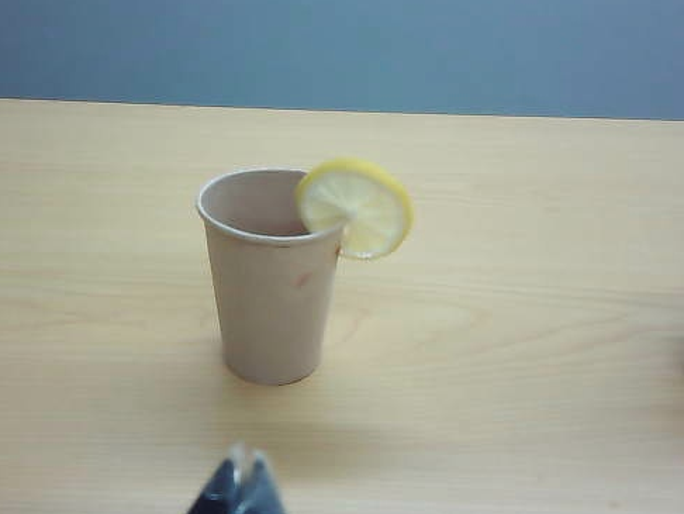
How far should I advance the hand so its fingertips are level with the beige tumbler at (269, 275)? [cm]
17.6 cm
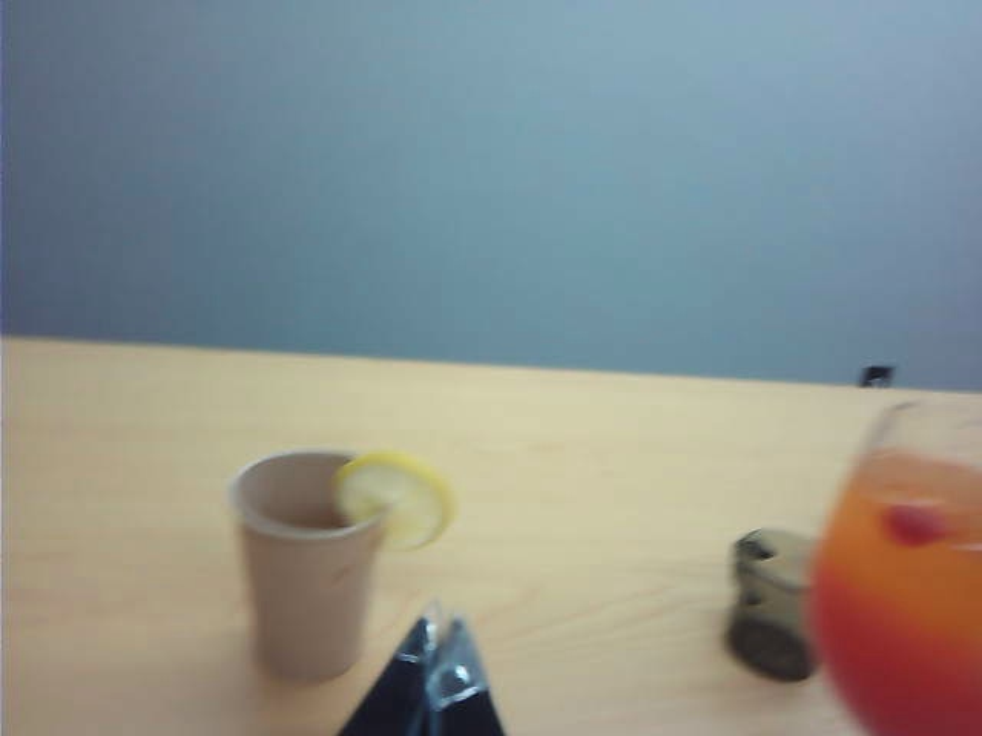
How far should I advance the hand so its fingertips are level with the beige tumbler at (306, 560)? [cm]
15.6 cm
